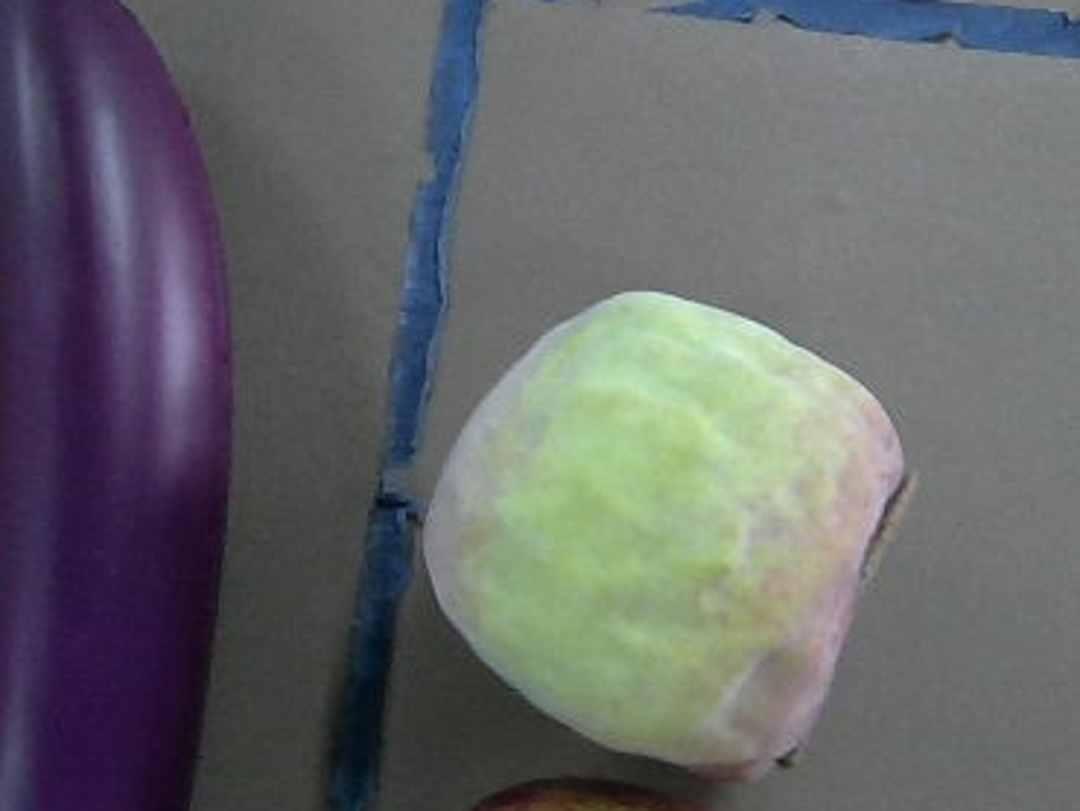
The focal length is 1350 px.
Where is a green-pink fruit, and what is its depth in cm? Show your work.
Position in the image: (664, 500)
Edge pixels: (579, 732), (733, 316)
Size in the image = √((733 - 579)² + (732 - 316)²) = 444 px
True size ≈ 6.6 cm
Distance = focal length · true size / size in the image = 1350 · 6.6 / 444 = 20.1 cm
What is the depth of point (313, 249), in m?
0.27
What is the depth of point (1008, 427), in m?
0.27
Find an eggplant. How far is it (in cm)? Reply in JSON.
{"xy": [100, 223], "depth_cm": 23.9}
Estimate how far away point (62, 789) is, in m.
0.22
